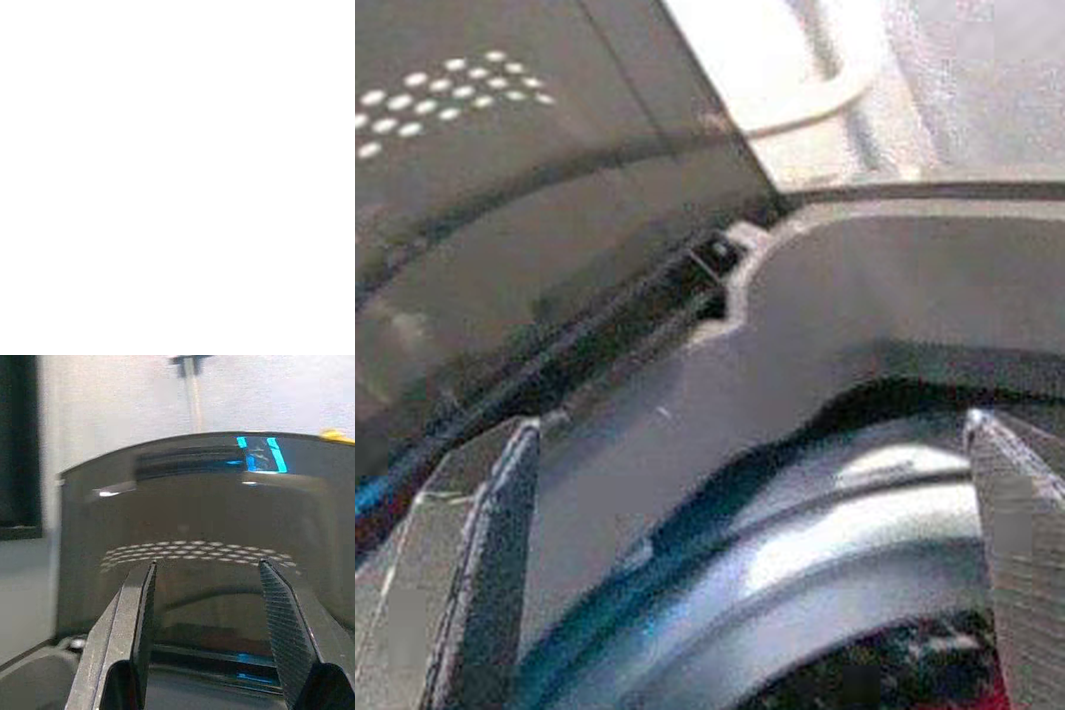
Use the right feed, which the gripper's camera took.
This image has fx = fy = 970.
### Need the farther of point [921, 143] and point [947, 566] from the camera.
point [921, 143]

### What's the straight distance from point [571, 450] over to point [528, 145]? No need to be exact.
14 cm

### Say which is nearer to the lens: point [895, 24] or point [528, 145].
point [528, 145]

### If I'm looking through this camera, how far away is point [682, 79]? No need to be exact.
48 cm

